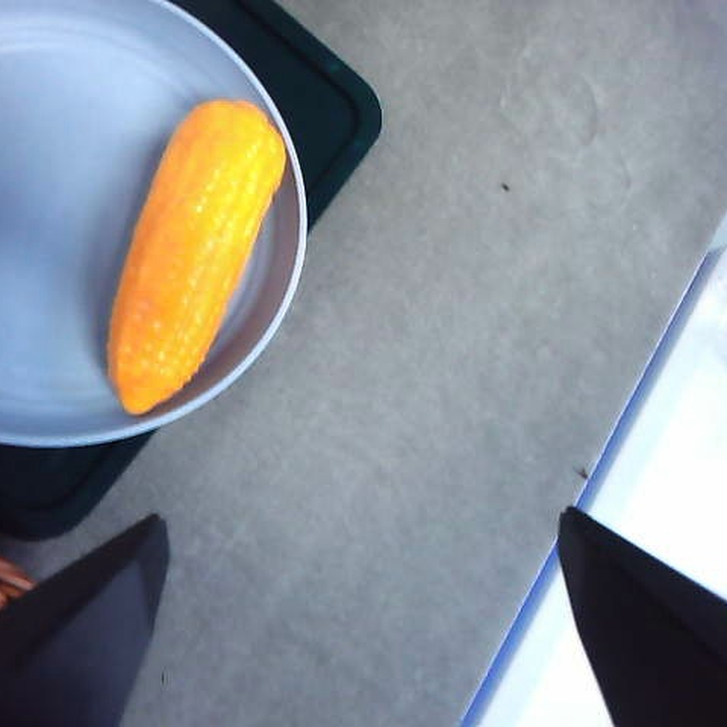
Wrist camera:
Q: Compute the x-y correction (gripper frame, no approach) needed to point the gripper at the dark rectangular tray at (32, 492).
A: 5.4 inches left / 3.1 inches down
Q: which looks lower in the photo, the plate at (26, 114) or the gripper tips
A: the gripper tips
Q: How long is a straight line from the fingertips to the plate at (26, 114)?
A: ~10.9 inches
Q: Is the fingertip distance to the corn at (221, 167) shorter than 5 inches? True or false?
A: false
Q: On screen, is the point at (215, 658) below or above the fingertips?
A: below
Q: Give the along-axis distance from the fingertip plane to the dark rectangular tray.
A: ~5.6 inches
